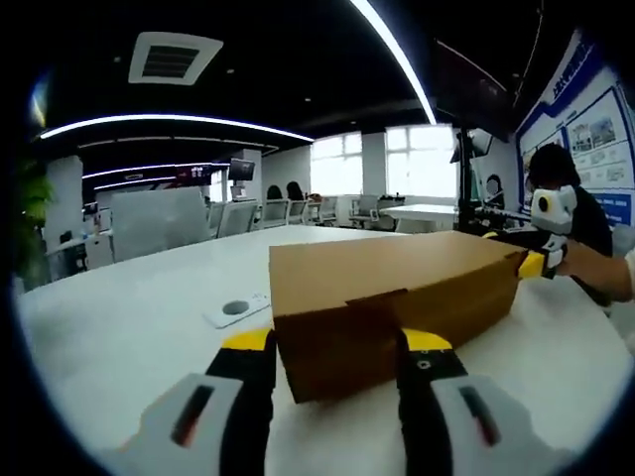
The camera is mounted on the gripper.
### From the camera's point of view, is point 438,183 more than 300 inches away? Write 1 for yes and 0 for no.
0

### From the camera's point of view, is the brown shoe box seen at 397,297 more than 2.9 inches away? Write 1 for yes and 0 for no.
1

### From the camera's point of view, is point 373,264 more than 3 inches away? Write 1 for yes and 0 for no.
1

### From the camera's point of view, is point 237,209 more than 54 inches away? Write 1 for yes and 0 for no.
0

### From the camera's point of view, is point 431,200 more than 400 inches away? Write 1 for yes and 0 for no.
0

